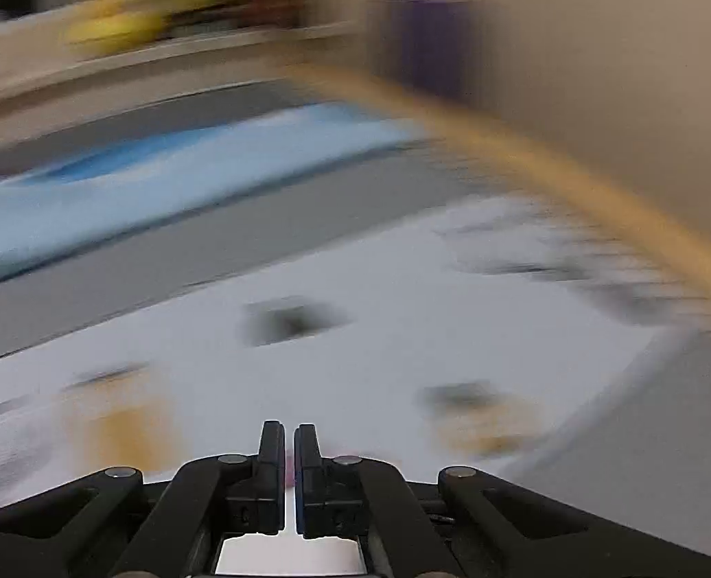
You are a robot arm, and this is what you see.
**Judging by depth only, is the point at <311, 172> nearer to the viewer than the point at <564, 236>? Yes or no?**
no

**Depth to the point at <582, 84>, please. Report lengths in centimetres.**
It's about 93.0 centimeters away.

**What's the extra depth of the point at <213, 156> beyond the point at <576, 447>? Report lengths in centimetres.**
About 41.7 centimeters further away.

